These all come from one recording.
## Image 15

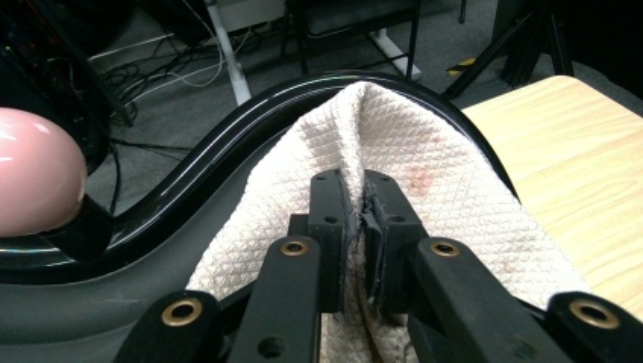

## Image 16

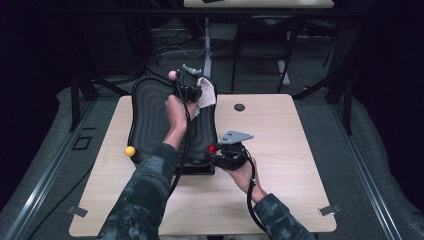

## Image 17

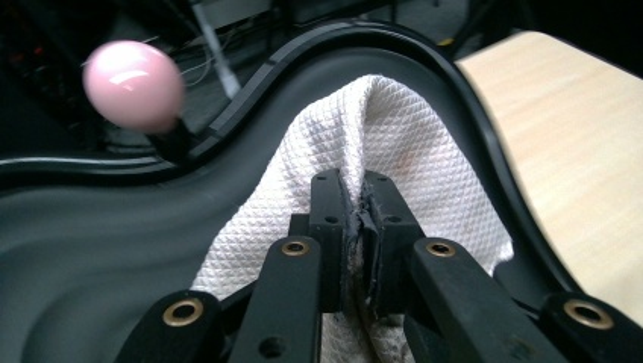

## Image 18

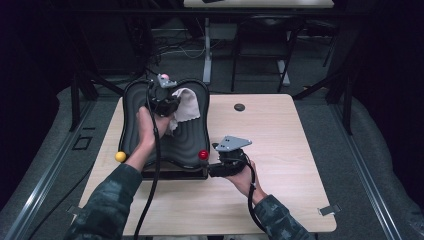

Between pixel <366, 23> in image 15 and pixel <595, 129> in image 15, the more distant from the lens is pixel <366, 23> in image 15.
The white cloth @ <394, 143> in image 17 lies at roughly 13.8 centimetres from the camera.
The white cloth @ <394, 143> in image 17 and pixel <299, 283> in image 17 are 9.2 centimetres apart.
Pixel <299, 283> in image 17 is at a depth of 6.1 centimetres.
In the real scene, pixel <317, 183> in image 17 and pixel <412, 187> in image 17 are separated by 5.6 centimetres, point to point.
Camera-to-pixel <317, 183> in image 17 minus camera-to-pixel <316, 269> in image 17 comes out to 3.8 centimetres.
